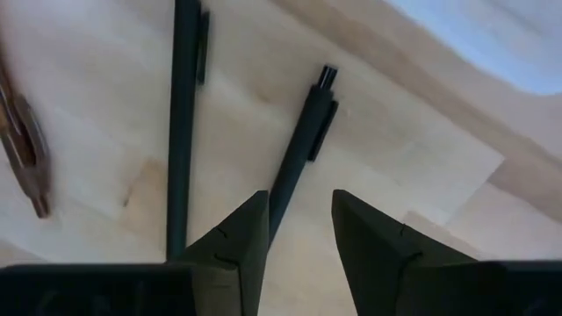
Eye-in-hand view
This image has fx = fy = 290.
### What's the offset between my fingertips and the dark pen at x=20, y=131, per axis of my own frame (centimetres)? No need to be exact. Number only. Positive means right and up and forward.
(-13, 2, 3)

